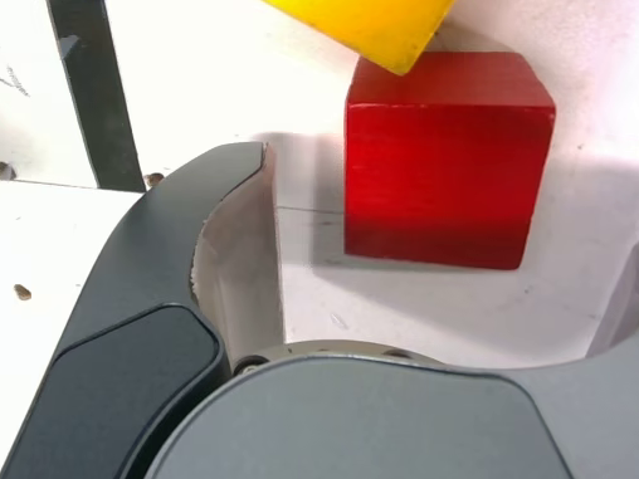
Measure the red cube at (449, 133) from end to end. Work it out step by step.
True span ~ 5.2 cm
Edge pixels: (446, 263), (452, 53)
Apparent span = sqrt((452 - 446)**2 + (263 - 53)**2) = 210 px
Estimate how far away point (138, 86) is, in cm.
15.5
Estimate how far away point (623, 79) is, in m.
0.121
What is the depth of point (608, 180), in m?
0.135
